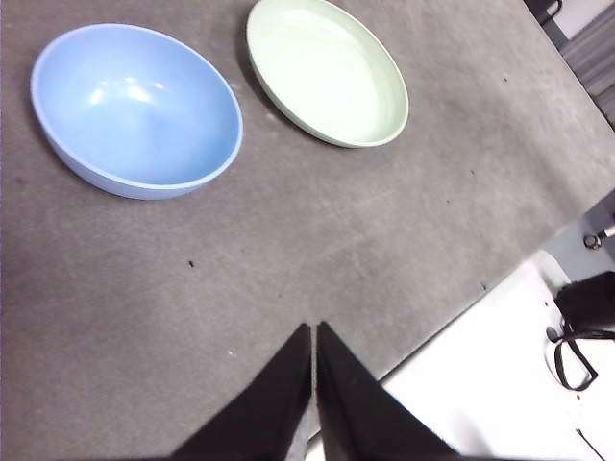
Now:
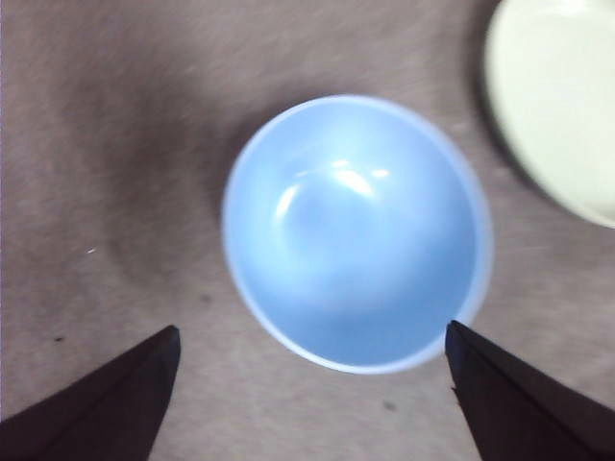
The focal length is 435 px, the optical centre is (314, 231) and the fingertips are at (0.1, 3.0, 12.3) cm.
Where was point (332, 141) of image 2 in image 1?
[119, 60]
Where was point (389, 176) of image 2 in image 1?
[171, 91]
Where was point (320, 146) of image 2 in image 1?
[110, 64]
